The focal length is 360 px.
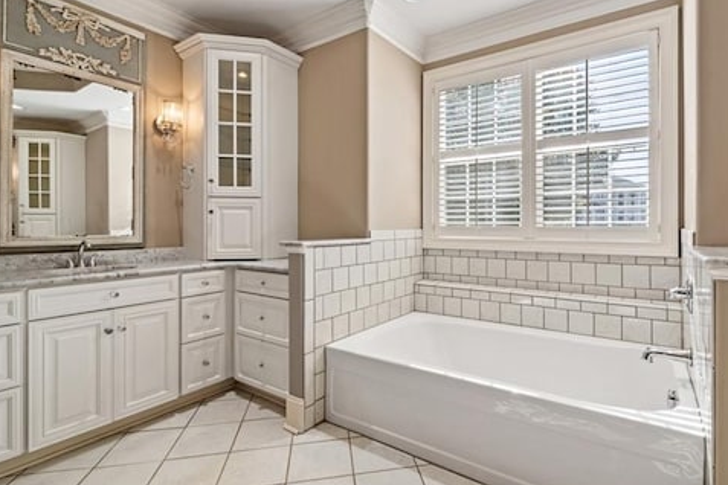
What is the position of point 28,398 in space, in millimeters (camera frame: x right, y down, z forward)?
(-1504, 695, 1862)

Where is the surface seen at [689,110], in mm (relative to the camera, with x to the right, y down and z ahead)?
(1595, -646, 1596)

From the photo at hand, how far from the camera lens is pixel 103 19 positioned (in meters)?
2.38

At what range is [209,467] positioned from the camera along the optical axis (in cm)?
188

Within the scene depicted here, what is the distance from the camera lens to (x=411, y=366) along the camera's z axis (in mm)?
1852

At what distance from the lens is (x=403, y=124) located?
272cm

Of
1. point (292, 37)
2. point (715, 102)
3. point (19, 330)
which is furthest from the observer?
point (292, 37)

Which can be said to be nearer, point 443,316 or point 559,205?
point 559,205

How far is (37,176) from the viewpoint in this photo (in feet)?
7.35

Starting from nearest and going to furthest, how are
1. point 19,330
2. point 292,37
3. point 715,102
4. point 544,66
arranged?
point 715,102 → point 19,330 → point 544,66 → point 292,37

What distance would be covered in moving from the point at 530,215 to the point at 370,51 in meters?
1.58

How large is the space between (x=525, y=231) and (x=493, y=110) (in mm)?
916

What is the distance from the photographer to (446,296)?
8.96ft

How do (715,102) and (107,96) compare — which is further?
(107,96)

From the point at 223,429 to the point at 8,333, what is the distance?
1.10 meters

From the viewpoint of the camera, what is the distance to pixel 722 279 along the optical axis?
932mm

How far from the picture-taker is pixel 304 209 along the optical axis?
291 centimetres

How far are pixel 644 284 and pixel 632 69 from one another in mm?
1288

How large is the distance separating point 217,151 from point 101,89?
0.76 meters

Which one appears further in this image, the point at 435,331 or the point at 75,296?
the point at 435,331

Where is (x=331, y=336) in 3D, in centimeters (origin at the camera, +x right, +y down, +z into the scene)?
(-17, 55, 225)

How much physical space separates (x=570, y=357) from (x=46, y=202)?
3.19 m

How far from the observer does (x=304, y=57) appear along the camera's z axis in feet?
9.16
